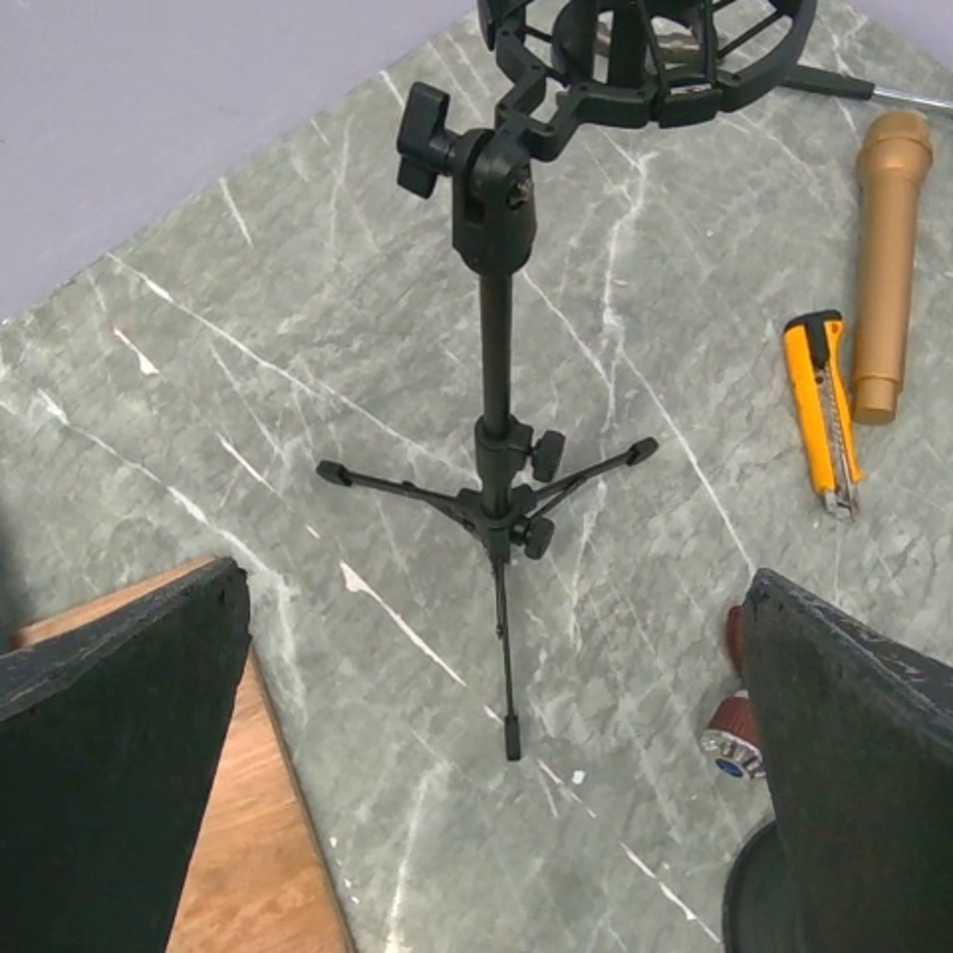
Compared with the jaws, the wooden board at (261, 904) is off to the left.
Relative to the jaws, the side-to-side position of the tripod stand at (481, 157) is 0.7 centimeters to the left.
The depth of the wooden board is 40.5 centimeters.
